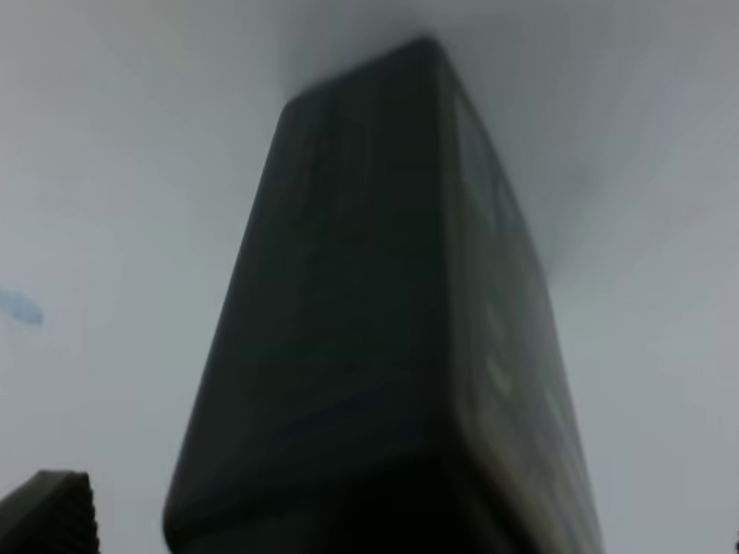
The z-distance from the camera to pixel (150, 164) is 18.9cm.
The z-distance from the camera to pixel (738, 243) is 19.5cm.
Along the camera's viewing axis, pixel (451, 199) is 12.4cm out.
